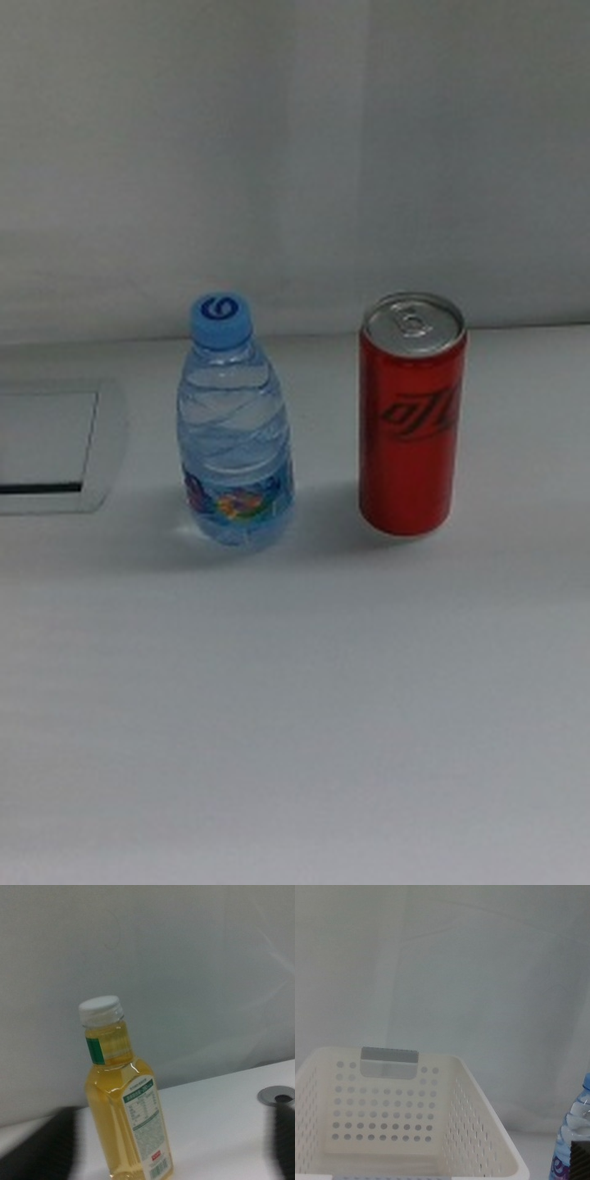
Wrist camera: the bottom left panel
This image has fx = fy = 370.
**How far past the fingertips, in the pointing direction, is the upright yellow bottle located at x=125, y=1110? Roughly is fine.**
Close to 20 cm.

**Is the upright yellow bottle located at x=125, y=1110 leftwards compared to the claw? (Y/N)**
Y

